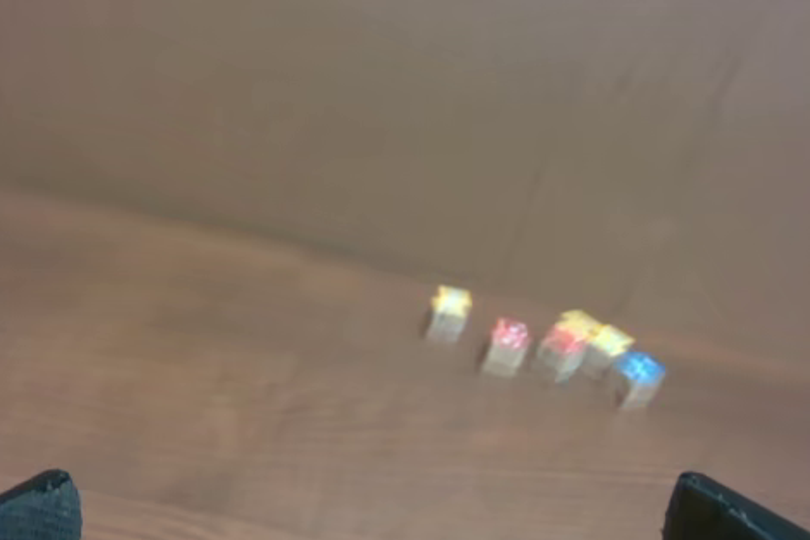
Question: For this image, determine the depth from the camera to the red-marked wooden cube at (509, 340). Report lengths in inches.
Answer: ~18.9 in

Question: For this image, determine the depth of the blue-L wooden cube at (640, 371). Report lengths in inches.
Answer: ~18.7 in

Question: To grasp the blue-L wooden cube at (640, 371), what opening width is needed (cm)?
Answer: ~3.9 cm

